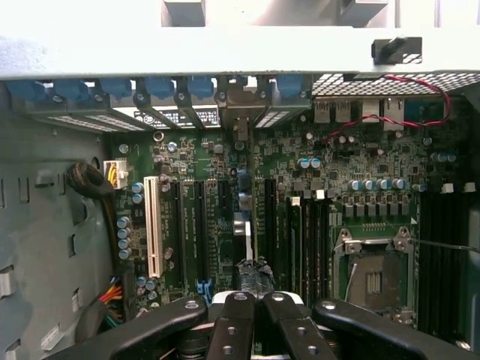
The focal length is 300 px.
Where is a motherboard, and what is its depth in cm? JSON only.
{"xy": [313, 204], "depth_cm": 26.0}
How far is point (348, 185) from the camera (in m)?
0.27
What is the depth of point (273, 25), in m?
0.27
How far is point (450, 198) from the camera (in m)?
0.27
